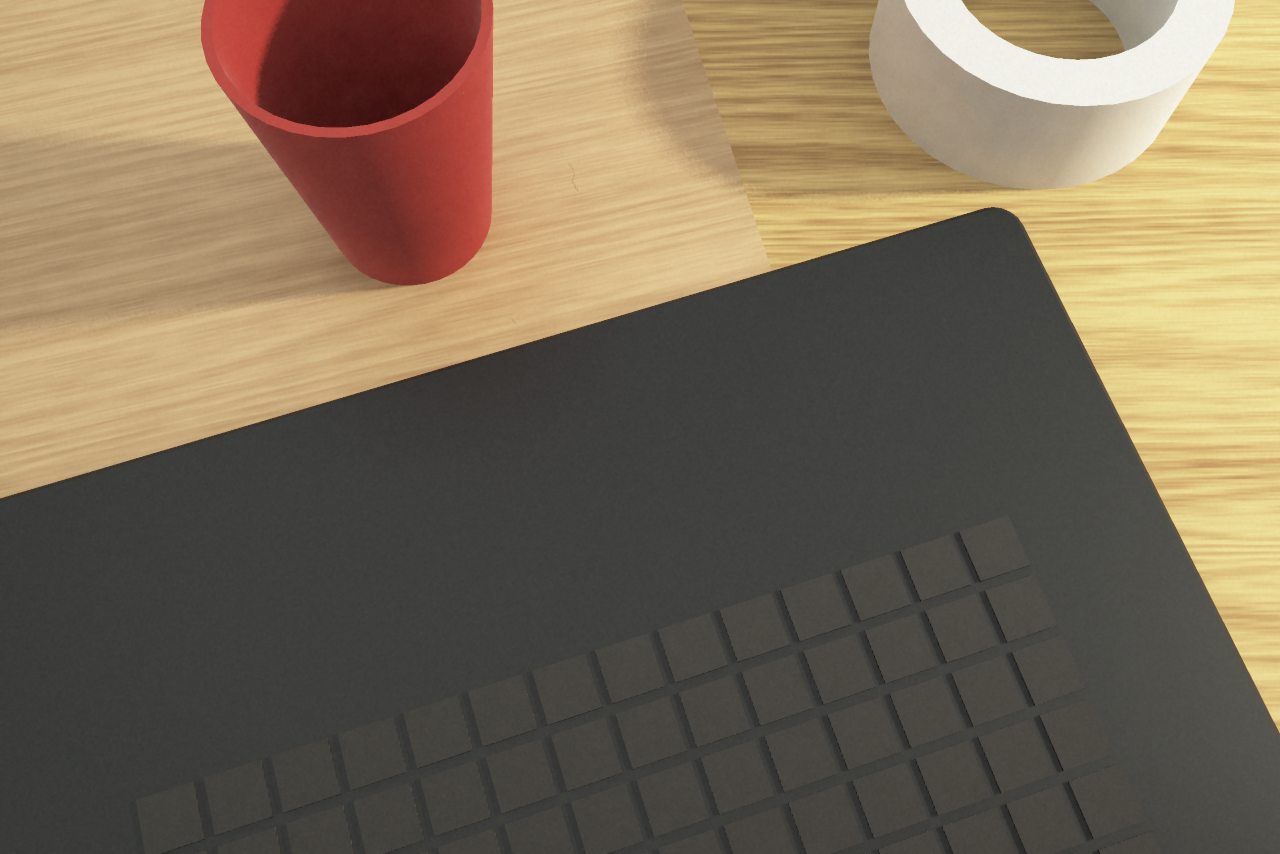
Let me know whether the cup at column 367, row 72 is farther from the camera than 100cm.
no

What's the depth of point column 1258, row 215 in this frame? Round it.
43cm

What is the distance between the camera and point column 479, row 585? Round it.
37cm

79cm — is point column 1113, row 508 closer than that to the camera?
yes

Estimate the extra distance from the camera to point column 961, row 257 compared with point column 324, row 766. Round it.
6cm

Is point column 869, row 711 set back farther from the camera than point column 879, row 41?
no

